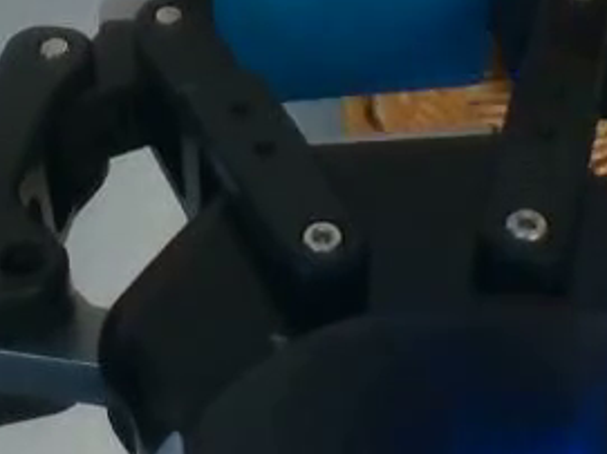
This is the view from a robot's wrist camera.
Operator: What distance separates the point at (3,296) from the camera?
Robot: 143 mm
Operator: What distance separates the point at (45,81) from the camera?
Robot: 170 mm
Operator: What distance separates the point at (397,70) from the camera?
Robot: 211 mm
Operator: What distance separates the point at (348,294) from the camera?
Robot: 135 mm
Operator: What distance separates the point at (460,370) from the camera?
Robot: 117 mm
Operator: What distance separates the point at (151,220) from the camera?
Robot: 462 mm
